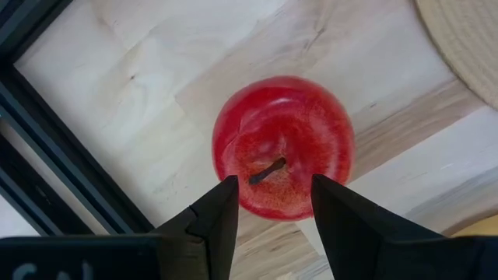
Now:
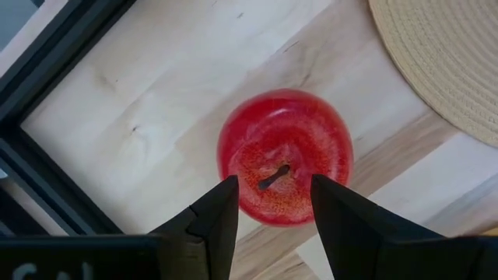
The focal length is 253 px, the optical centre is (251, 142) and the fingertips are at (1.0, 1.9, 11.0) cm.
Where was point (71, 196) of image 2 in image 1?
[65, 142]
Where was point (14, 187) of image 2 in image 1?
[7, 128]
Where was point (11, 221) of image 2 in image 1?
[8, 166]
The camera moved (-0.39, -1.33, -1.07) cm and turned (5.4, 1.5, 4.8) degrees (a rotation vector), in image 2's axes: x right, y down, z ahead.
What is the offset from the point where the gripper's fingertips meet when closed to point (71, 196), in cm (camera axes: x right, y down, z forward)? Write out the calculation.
Match in image 1: (65, 142)
Lens distortion: small
Corrected for the turn = (65, 142) rotated by (-5.4, -1.5, -4.8) degrees = (55, 182)
Disparity in x = 55 - 71 = -16 px
Pixels from centre = 55 - 251 = -196 px
Depth = (focal length × move right - pixels from centre × move ahead) / disparity = (253 × (-0.39) - (-196) × (-1.07)) / (-16) = (-98.67 - 209.72) / (-16) = -308.39 / (-16) = 19.3 cm
Right of the camera ≈ -13.9 cm
Down from the camera ≈ 4.2 cm
Offset = (right, down, depth) - fingertips = (-13.9, 4.2, 19.3) - (1.0, 1.9, 11.0) = (-14.9, 2.3, 8.3) cm
Would closing now pinch that exact spot? no
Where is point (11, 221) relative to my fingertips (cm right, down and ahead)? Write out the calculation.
Match in image 1: (8, 166)
Lens distortion: small
Corrected for the turn = (8, 166) rotated by (-5.4, -1.5, -4.8) degrees = (-6, 213)
Disparity in x = -6 - 11 = -17 px
Pixels from centre = -6 - 251 = -257 px
Depth = (focal length × move right - pixels from centre × move ahead) / disparity = (253 × (-0.39) - (-257) × (-1.07)) / (-17) = (-98.67 - 274.99) / (-17) = -373.66 / (-17) = 22.0 cm
Right of the camera ≈ -21.2 cm
Down from the camera ≈ 6.9 cm
Offset = (right, down, depth) - fingertips = (-21.2, 6.9, 22.0) - (1.0, 1.9, 11.0) = (-22.2, 5.0, 11.0) cm
Would closing now pinch that exact spot? no
